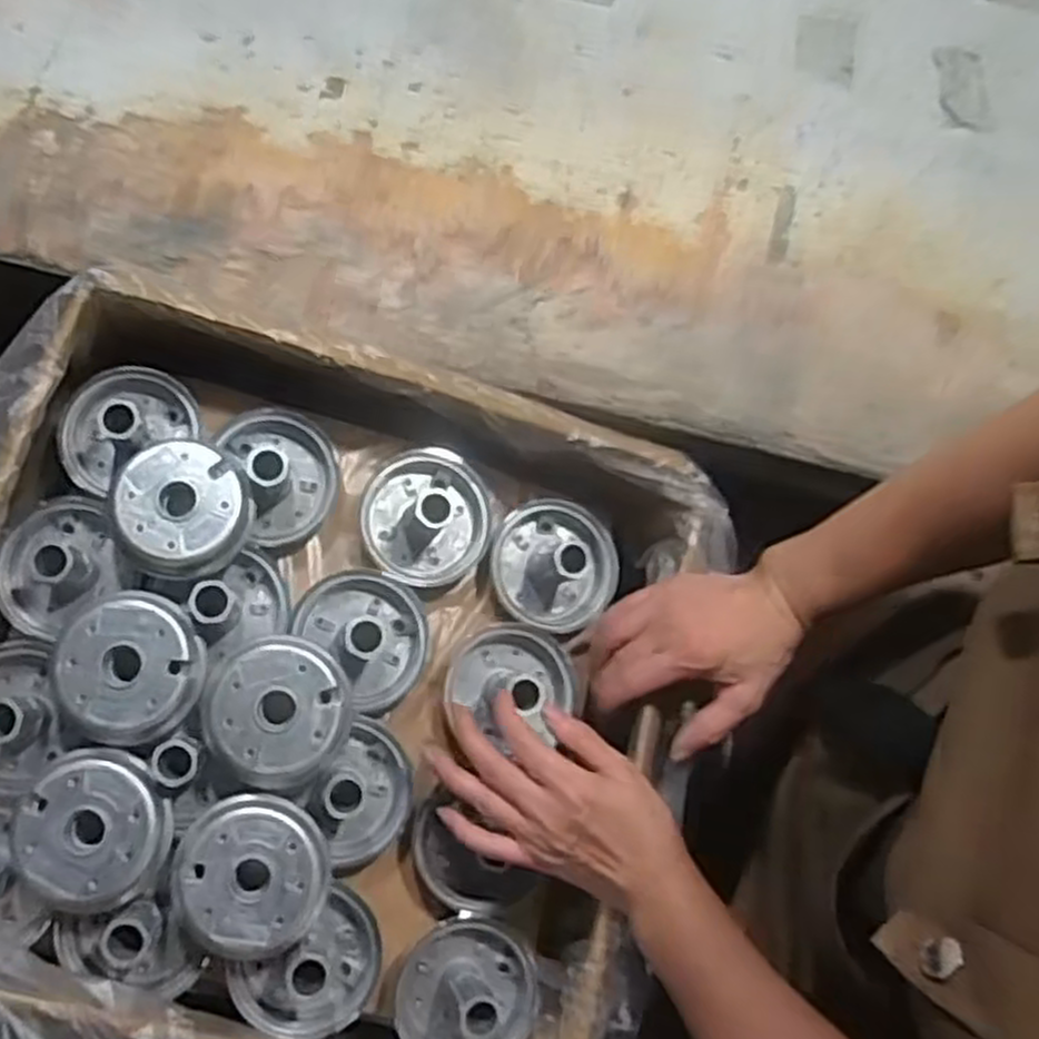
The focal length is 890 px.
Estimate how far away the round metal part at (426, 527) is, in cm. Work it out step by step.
Endpoints: (426, 448), (426, 590)
Physical size ≈ 10.0 cm
Size in pixels = 590 − 448 = 142 px
Depth = focal length × physical size ÷ size in pixels = 890 × 10.0 ÷ 142 = 62.7 cm
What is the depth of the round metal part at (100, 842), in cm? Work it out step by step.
Endpoints: (90, 749), (90, 915)
Physical size ≈ 9.9 cm
Size in pixels = 915 − 749 = 166 px
Depth = focal length × physical size ÷ size in pixels = 890 × 9.9 ÷ 166 = 53.1 cm
